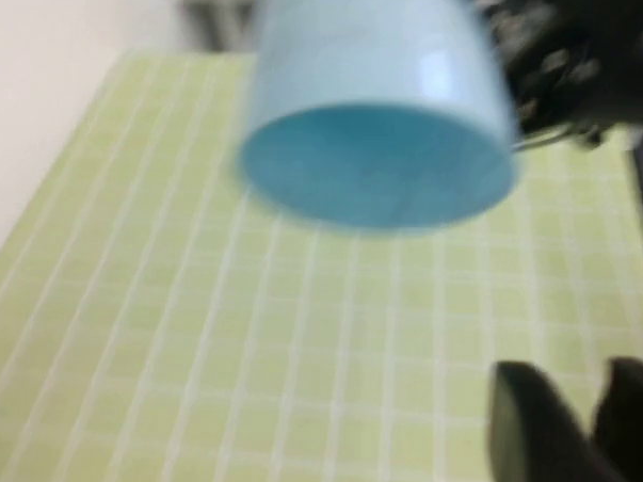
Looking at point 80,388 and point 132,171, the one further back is point 132,171.
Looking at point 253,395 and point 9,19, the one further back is point 9,19.
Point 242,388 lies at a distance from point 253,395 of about 1.1 centimetres.
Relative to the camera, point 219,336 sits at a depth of 58.0 centimetres.
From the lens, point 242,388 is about 54.4 centimetres away.
